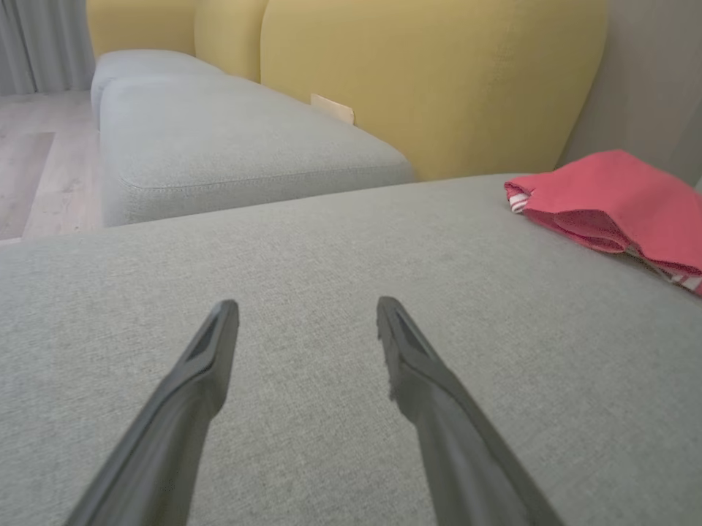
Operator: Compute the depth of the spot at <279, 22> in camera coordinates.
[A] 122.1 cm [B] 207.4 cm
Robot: [A] 122.1 cm
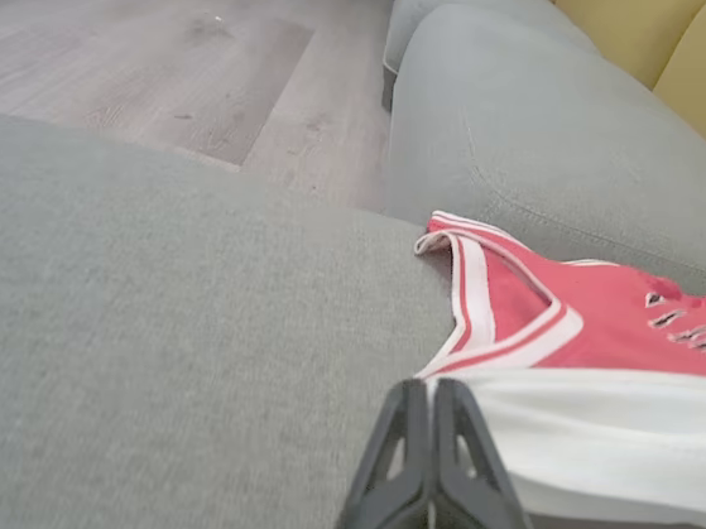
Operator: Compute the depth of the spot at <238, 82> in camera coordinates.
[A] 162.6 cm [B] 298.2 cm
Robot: [A] 162.6 cm
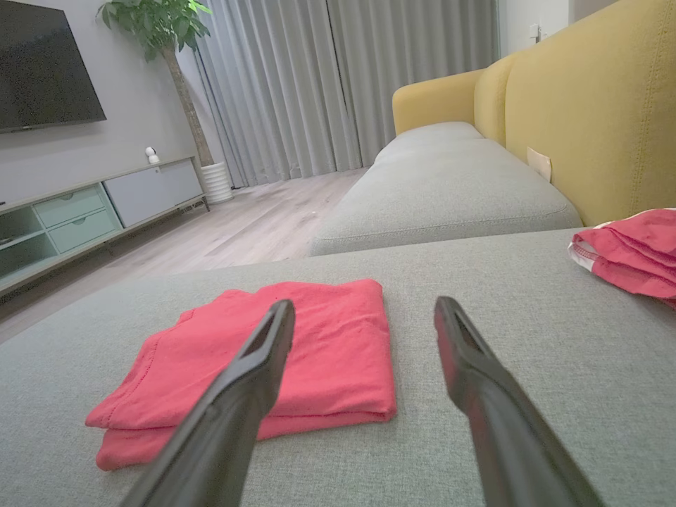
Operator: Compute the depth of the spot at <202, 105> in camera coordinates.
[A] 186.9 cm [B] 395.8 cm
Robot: [B] 395.8 cm
